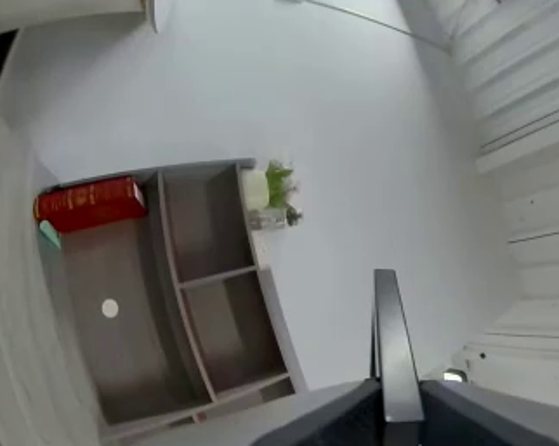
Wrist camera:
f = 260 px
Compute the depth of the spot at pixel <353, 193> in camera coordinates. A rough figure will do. I'd estimate 101 cm.
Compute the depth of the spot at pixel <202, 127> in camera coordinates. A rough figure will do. I'd estimate 91 cm.
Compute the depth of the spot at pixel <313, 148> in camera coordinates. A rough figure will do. I'd estimate 101 cm.
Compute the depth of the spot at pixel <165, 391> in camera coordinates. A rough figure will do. I'd estimate 69 cm.
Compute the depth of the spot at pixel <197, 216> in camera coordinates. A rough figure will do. I'd estimate 84 cm.
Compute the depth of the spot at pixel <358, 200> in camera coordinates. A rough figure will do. I'd estimate 101 cm.
